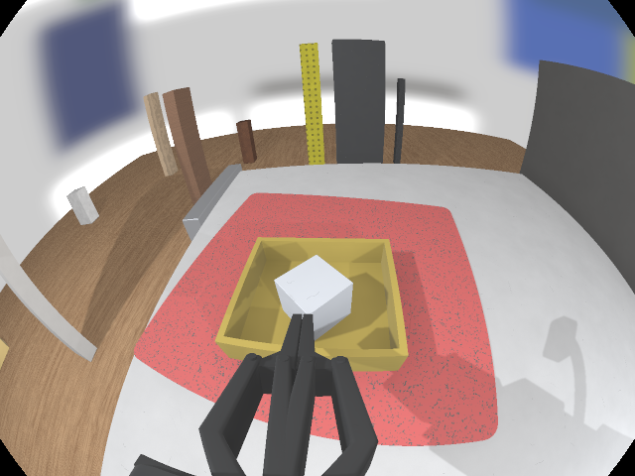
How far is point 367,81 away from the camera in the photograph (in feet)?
3.921

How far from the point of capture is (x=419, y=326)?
197mm

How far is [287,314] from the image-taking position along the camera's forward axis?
8.53 inches

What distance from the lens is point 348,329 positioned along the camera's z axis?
0.200m

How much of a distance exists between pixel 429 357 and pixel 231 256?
0.257 meters

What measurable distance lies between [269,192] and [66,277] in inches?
91.00

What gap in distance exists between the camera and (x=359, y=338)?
0.629 ft

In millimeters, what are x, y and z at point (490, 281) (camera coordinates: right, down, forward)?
(213, 53, 229)

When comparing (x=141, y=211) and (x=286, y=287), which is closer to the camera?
(x=286, y=287)

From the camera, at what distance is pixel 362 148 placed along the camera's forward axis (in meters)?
1.481

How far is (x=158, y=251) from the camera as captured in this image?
4.607 ft

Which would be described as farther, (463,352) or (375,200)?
(375,200)

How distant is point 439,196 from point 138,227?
2262 mm

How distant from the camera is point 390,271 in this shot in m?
0.212

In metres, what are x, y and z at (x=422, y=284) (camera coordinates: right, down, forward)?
(0.116, 0.051, 0.237)

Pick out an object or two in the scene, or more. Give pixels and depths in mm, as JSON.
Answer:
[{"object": "cube", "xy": [316, 294], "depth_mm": 178}, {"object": "tray", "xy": [353, 331], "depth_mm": 198}]

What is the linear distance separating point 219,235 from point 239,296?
160 millimetres

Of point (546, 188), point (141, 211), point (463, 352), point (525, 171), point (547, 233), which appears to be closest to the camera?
point (463, 352)
